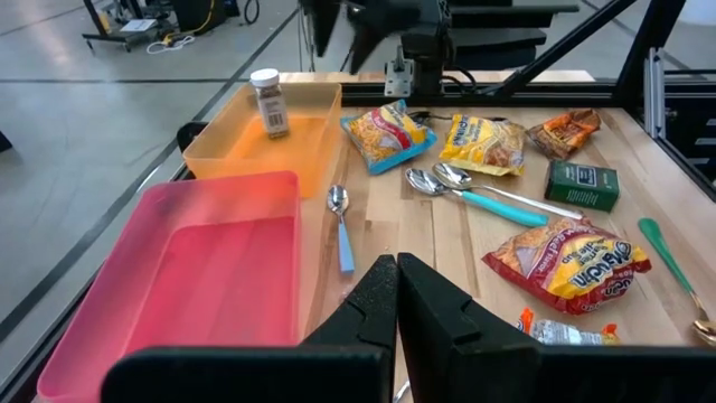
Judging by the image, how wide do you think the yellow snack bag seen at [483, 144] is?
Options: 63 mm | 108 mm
108 mm

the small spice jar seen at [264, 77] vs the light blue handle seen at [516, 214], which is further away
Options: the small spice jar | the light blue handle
the small spice jar

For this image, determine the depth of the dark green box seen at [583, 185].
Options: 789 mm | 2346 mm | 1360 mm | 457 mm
457 mm

